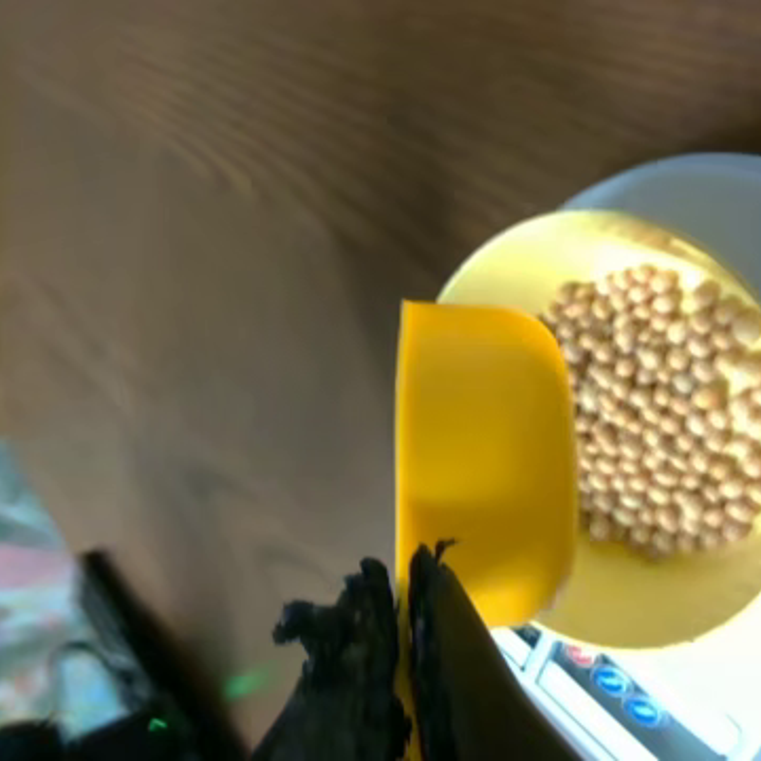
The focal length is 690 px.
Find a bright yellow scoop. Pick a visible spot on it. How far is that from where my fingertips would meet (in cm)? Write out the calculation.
Where the fingertips would meet: pixel (379, 628), depth ≈ 9.5 cm
Bright yellow scoop: pixel (487, 497), depth ≈ 11.5 cm
Forward = object depth - fingertip depth = 11.5 - 9.5 = 2.0 cm
Right of the fingertips ≈ 1.8 cm
Down from the fingertips ≈ -1.5 cm
Straight-line distance = √(forward² + right² + down²) = √(2.0² + 1.8² + (-1.5)²) = 3.1 cm
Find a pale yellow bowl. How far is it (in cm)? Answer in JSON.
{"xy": [633, 601], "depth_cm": 19.9}
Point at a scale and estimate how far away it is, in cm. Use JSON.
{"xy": [694, 700], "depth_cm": 23.3}
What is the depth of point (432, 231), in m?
0.33
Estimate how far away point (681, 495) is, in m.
0.20
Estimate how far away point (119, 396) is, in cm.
59.9
